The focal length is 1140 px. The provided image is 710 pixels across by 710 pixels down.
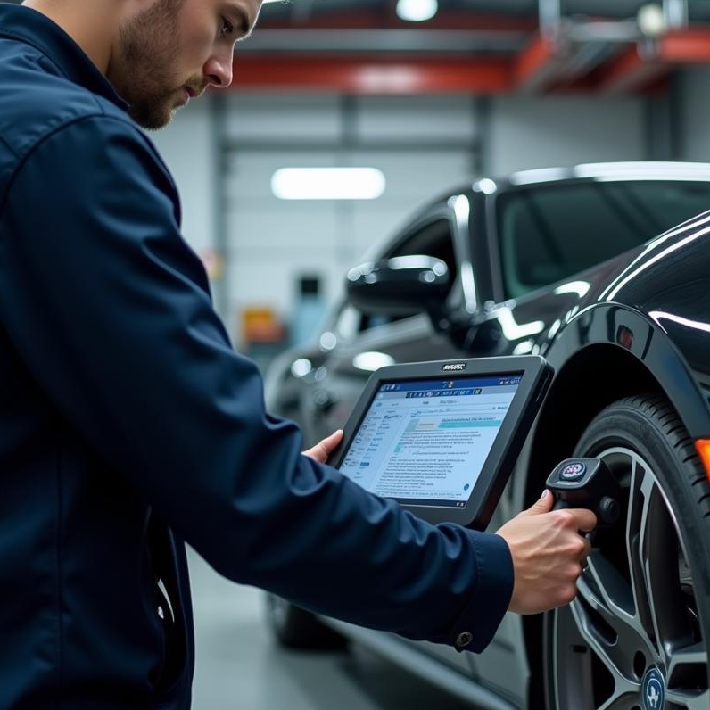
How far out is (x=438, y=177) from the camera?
14215 millimetres

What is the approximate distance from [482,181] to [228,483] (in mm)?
2061

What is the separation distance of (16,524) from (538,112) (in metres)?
14.0

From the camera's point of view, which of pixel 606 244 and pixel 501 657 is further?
pixel 606 244

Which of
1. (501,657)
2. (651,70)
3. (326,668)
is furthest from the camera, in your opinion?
(651,70)

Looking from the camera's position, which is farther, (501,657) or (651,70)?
(651,70)

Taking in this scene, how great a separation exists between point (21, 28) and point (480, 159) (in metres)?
13.5

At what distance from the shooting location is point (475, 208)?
2.85 meters

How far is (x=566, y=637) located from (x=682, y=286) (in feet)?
1.98

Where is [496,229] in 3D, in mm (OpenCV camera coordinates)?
(345, -305, 2771)

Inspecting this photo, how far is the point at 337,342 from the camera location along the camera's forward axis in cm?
388

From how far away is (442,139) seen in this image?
46.8 ft

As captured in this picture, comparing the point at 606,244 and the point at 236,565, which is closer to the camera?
the point at 236,565

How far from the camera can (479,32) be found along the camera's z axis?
1311cm

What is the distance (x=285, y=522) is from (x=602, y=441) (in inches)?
27.8

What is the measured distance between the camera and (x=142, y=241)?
999 millimetres

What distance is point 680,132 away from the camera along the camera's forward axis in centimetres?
1415

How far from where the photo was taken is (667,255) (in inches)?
62.0

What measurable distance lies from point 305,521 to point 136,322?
246 mm

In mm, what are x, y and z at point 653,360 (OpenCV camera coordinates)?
(385, 7, 1472)

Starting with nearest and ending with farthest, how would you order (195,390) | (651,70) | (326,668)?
1. (195,390)
2. (326,668)
3. (651,70)

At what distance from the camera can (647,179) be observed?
2.92m

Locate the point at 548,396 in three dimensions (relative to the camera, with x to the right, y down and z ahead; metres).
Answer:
(0.31, 0.07, 1.82)
